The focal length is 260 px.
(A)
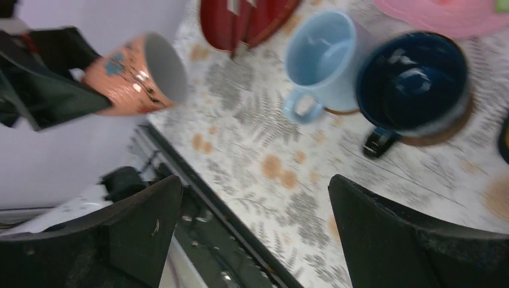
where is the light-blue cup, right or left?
Right.
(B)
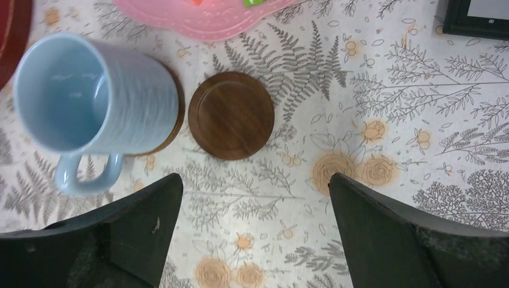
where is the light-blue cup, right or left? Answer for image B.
Left.
